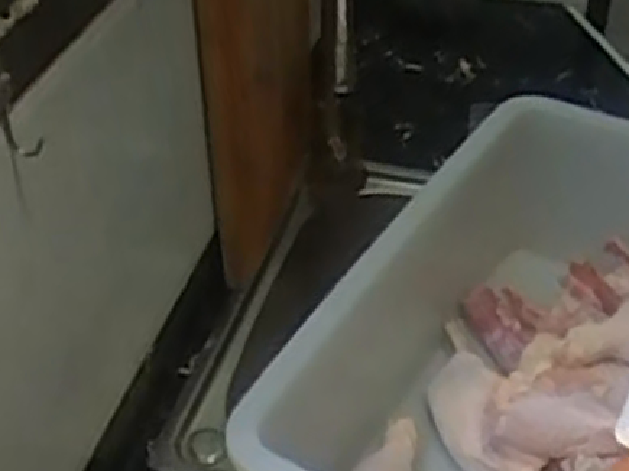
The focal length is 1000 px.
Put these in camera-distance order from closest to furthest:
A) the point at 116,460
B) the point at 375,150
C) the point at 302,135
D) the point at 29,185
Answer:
the point at 29,185 < the point at 116,460 < the point at 302,135 < the point at 375,150

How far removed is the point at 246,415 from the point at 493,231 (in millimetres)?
304

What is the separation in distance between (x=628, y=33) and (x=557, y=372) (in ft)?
3.62

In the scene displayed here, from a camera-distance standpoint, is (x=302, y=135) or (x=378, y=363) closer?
(x=378, y=363)

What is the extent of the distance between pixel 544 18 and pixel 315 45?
1.188 ft

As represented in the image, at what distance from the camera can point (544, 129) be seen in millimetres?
810

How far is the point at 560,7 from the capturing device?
3.600ft

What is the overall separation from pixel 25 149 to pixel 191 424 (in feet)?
1.15

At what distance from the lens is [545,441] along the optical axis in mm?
715

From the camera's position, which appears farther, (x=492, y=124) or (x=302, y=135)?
(x=302, y=135)

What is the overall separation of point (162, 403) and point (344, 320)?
21.7 cm

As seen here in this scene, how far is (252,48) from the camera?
29.39 inches

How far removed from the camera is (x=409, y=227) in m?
0.72

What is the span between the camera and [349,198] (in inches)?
38.44

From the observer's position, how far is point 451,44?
42.47 inches

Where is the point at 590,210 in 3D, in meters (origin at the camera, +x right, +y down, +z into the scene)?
(0.235, -0.022, 0.860)

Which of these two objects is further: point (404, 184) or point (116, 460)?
point (404, 184)

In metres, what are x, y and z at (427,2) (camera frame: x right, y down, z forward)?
(0.123, -0.255, 1.086)

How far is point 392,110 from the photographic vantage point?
101.6 centimetres

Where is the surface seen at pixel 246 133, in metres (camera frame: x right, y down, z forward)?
(-0.055, -0.083, 0.801)

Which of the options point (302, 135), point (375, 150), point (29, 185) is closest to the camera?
point (29, 185)

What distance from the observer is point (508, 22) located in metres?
1.09

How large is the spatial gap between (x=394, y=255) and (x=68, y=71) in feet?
0.90
